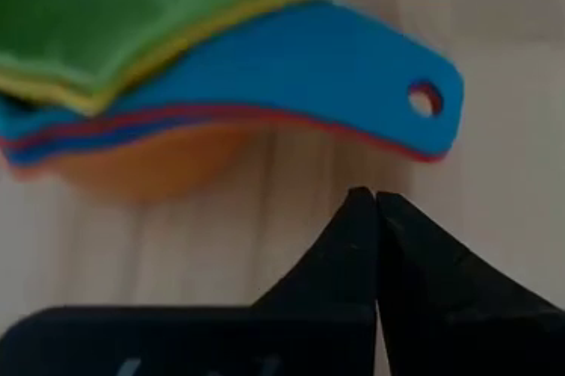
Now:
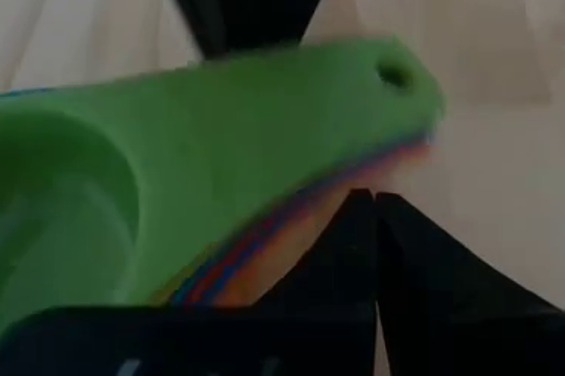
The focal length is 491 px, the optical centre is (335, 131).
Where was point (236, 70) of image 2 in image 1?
moved
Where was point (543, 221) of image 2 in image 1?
[544, 148]
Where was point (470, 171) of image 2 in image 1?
[481, 99]
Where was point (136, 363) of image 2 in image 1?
on the gripper
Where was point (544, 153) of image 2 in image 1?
[553, 89]
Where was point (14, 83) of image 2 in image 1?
out of view
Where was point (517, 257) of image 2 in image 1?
[517, 177]
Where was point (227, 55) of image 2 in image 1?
moved
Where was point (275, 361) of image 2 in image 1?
on the gripper
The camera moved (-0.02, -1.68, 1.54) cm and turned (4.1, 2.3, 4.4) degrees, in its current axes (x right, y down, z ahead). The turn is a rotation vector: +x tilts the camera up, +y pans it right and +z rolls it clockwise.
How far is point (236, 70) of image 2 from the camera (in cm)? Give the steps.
In image 1: it moved, so can't triangulate
Depth by eye ≈ 11.2 cm
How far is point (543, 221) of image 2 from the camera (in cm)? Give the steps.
In image 1: (544, 148)
Lens distortion: small
Corrected for the turn = (544, 148) rotated by (-4.1, -2.3, -4.4) degrees = (524, 168)
Parallax in y = 168 - 221 = -53 px
Pixels from centre = 168 - 131 = 37 px
Depth = (focal length * move down - pixels from centre * move ahead) / parallax = (491 * (-1.68) - 37 * 1.54) / (-53) = (-824.88 - 56.98) / (-53) = -881.86 / (-53) = 16.6 cm
